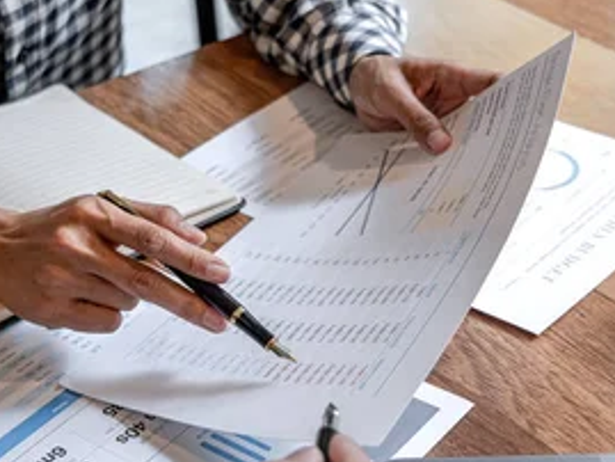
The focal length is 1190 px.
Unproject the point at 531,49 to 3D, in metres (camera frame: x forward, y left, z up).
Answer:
(1.07, -0.20, 0.16)

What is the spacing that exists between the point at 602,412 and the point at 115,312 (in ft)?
1.05

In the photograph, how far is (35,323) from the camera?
2.65 ft

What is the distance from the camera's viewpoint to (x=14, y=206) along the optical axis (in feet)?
2.98

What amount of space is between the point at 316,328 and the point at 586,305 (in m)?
0.18

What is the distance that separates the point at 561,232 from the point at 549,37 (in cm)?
29

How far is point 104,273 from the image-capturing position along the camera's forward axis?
2.56ft

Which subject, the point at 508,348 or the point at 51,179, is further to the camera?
the point at 51,179

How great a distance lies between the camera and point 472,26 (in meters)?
1.12

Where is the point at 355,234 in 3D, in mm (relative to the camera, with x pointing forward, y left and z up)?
(854, -34, -3)

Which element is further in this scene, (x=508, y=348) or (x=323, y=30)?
(x=323, y=30)

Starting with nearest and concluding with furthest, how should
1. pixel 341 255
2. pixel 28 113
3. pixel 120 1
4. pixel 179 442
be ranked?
pixel 179 442 < pixel 341 255 < pixel 28 113 < pixel 120 1

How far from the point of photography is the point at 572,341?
765 millimetres

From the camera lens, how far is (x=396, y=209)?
0.87 m

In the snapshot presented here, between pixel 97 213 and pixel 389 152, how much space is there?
261 millimetres

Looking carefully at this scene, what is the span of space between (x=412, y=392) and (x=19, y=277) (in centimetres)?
29

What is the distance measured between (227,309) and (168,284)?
5 centimetres

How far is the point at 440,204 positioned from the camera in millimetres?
843

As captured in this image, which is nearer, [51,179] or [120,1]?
[51,179]

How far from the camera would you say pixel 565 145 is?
37.4 inches

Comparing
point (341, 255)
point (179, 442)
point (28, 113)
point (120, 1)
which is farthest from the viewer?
point (120, 1)

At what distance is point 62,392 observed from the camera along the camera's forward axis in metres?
0.75

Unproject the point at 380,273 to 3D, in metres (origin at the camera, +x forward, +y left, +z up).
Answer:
(0.79, -0.05, -0.03)
